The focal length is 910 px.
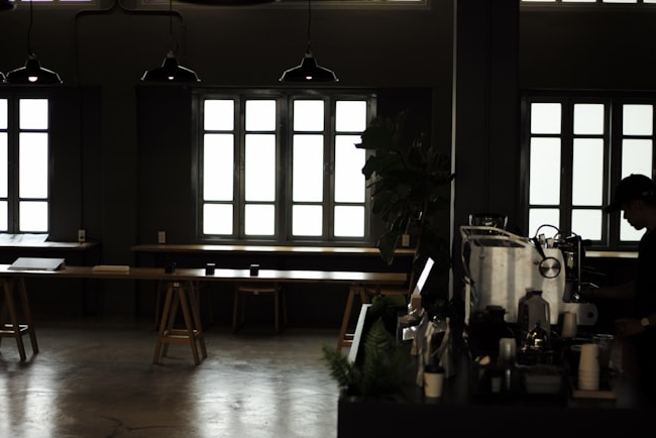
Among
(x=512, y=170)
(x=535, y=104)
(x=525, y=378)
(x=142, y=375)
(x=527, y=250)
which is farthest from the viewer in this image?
(x=535, y=104)

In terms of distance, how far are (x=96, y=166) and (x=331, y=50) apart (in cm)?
319

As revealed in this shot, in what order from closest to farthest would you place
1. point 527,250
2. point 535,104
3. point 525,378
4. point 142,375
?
point 525,378 → point 527,250 → point 142,375 → point 535,104

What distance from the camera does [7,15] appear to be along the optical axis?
36.5ft

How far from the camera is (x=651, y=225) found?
181 inches

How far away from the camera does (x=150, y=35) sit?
10951mm

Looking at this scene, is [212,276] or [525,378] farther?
[212,276]

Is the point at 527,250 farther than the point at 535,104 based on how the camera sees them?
No

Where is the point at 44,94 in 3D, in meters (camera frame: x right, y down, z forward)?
(-3.48, -1.53, 11.32)

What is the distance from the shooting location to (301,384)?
773 centimetres

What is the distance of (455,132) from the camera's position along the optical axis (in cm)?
581

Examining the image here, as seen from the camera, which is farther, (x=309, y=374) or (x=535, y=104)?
(x=535, y=104)

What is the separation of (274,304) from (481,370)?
7145 mm

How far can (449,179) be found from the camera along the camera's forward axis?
599 cm

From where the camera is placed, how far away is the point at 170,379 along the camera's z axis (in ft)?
25.8

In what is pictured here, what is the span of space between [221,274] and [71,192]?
3.04 m

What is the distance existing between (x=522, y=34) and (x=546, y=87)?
0.67 m

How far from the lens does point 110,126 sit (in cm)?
1105

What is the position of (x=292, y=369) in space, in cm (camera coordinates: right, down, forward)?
(-33, 138, 831)

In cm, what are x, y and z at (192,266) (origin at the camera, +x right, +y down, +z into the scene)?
(-163, 58, 1097)

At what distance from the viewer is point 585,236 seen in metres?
11.0

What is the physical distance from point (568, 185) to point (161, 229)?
16.2 feet

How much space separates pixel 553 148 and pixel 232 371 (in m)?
4.96
